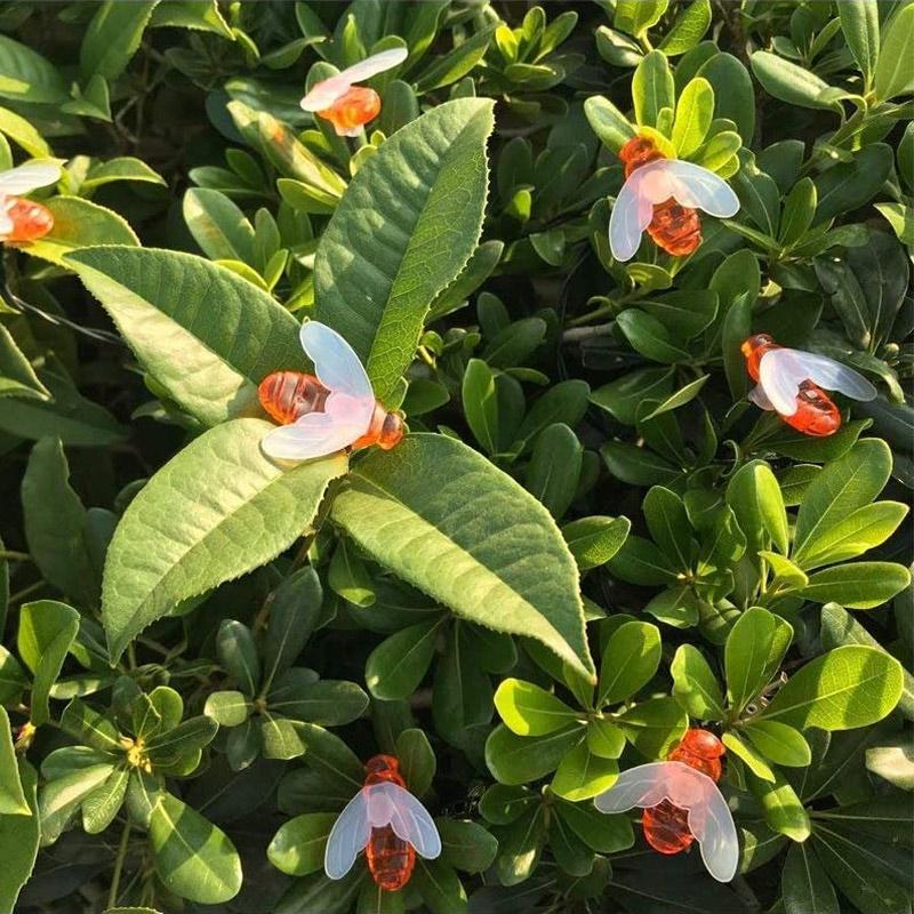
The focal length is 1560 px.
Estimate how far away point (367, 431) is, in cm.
41.9
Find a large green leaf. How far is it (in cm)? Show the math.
Pixel: (403, 235)
Opposite edges: (355, 350), (460, 98)
Apparent span = sqrt((460 - 355)^2 + (350 - 98)^2) = 273 px
True span ≈ 7.7 cm
Distance from the camera = focal length * true span / apparent span = 1560 * 7.7 / 273 = 44.0 cm
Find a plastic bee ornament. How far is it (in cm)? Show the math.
Pixel: (682, 803)
Opposite edges: (648, 764), (736, 868)
Apparent span = sqrt((736 - 648)^2 + (868 - 764)^2) = 136 px
True span ≈ 3.9 cm
Distance from the camera = focal length * true span / apparent span = 1560 * 3.9 / 136 = 44.7 cm
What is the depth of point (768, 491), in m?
0.449
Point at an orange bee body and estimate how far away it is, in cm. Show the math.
Pixel: (313, 399)
Opposite edges: (259, 385), (402, 435)
Apparent span = sqrt((402 - 259)^2 + (435 - 385)^2) = 151 px
True span ≈ 4.1 cm
Distance from the camera = focal length * true span / apparent span = 1560 * 4.1 / 151 = 42.4 cm
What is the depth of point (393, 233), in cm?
44.3
